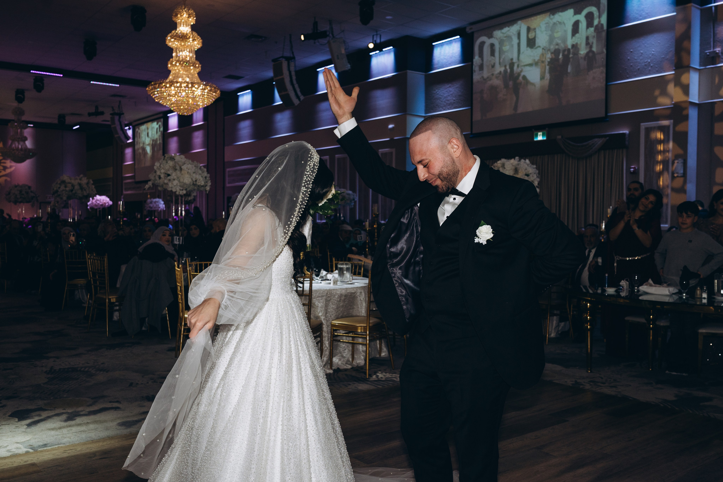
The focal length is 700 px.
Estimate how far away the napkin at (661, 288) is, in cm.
612.0
